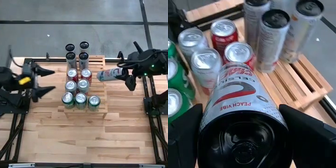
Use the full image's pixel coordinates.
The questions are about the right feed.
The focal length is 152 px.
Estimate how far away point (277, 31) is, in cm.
28.2
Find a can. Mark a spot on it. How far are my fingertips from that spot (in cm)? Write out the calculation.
Where the fingertips would meet: pixel (245, 109), depth ≈ 10.9 cm
Can: pixel (237, 101), depth ≈ 8.7 cm
Forward = object depth - fingertip depth = 8.7 - 10.9 = -2.2 cm
Right of the fingertips ≈ -0.7 cm
Down from the fingertips ≈ -0.8 cm
Total distance = √(forward² + right² + down²) = √((-2.2)² + (-0.7)² + (-0.8)²) = 2.4 cm
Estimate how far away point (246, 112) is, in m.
0.079
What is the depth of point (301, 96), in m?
0.377
